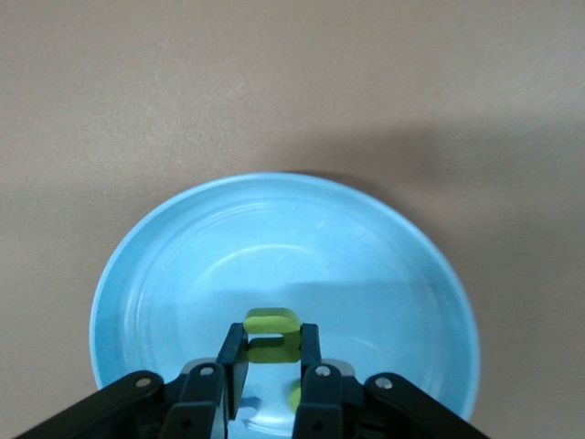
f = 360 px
Q1. Estimate depth: the surface at 271,30.
A1. 6.8 in.

Q2. What is the depth value of the yellow-green letter at pixel 271,322?
A2. 5.8 in.

Q3. I'm trying to tell which is farther from the camera, the surface at 145,332 or the surface at 565,190.
A3. The surface at 145,332.

Q4. Need depth of the surface at 420,145 from the camera.
A4. 7.0 in.

Q5. Guess how far the surface at 393,127 is from the lens.
A5. 6.9 in.

Q6. Tell me the distance from the viewpoint to the surface at 135,183.
A6. 7.7 in.

Q7. I'd like the distance from the camera to the surface at 505,326.
A7. 7.6 in.

Q8. Quick check: how far is the surface at 271,30 from the surface at 135,183?
A8. 4.2 in.

